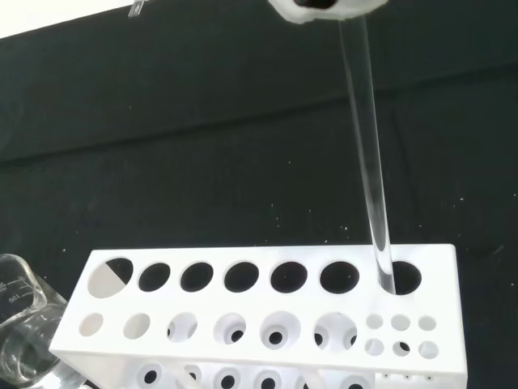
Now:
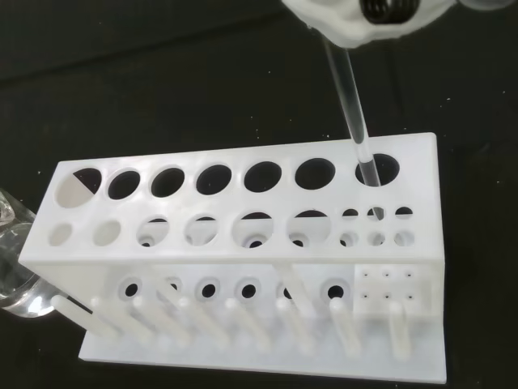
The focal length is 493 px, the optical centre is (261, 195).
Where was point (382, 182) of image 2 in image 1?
[404, 290]
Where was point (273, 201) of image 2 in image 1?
[300, 303]
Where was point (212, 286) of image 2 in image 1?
[231, 377]
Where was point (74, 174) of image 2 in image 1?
[107, 263]
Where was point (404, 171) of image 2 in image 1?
[425, 281]
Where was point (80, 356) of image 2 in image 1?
out of view
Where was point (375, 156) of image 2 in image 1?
[397, 263]
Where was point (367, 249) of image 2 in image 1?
[393, 359]
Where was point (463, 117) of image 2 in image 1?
[477, 218]
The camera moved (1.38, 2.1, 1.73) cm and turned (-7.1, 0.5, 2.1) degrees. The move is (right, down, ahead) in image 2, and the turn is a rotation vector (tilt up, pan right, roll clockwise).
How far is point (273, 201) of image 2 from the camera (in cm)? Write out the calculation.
Same point in image 1: (300, 303)
Lens distortion: small
Corrected for the turn = (300, 303) rotated by (7.1, -0.5, -2.1) degrees = (298, 239)
Disparity in y = 239 − 201 = 38 px
Pixels from centre = 239 − 195 = 44 px
Depth = (focal length × move down − pixels from centre × move ahead) / disparity = (493 × 2.1 − 44 × 1.73) / 38 = (1035.3 − 76.12) / 38 = 959.18 / 38 = 25.2 cm
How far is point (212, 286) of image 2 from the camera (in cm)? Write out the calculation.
Same point in image 1: (231, 377)
Lens distortion: small
Corrected for the turn = (231, 377) rotated by (7.1, -0.5, -2.1) degrees = (233, 311)
Disparity in y = 311 − 286 = 25 px
Pixels from centre = 311 − 195 = 116 px
Depth = (focal length × move down − pixels from centre × move ahead) / disparity = (493 × 2.1 − 116 × 1.73) / 25 = (1035.3 − 200.68) / 25 = 834.62 / 25 = 33.4 cm
